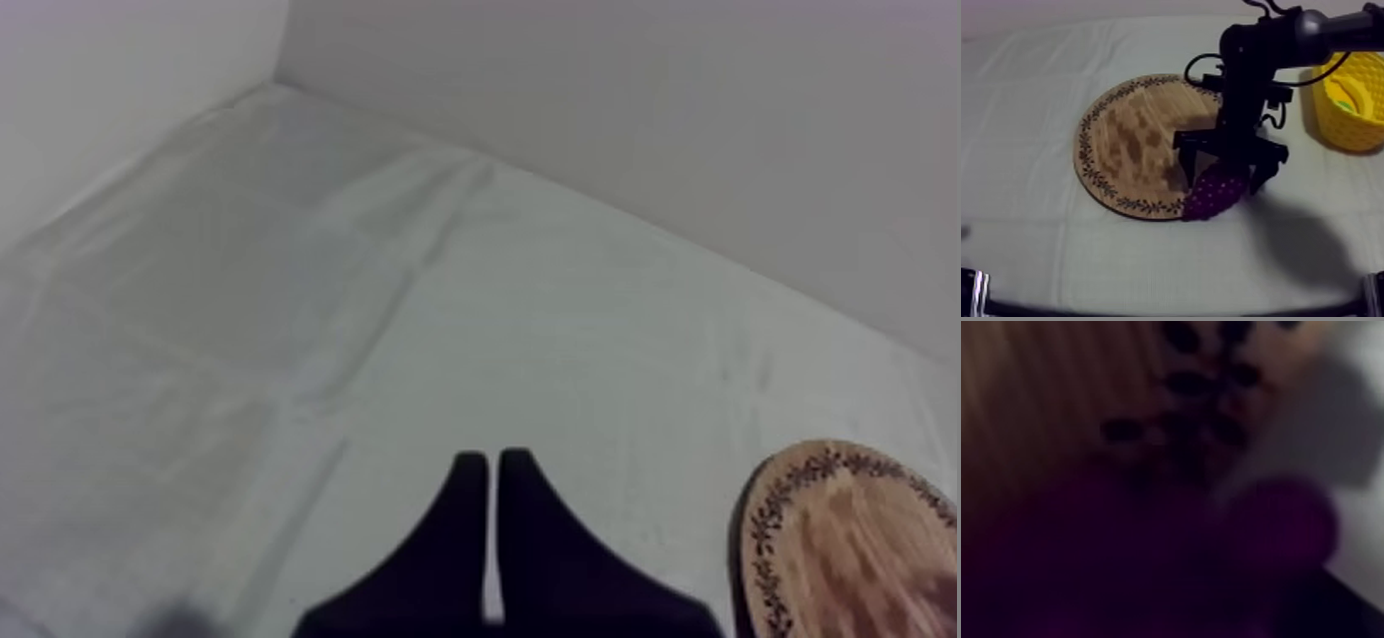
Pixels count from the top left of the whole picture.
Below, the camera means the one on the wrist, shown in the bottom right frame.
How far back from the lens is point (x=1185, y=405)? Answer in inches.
4.5 in
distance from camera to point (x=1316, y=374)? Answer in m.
0.122 m
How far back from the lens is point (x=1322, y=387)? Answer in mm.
124 mm
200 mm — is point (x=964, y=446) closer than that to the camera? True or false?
true
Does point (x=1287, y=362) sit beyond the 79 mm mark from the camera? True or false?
true
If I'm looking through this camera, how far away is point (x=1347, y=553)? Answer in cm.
15.7 cm
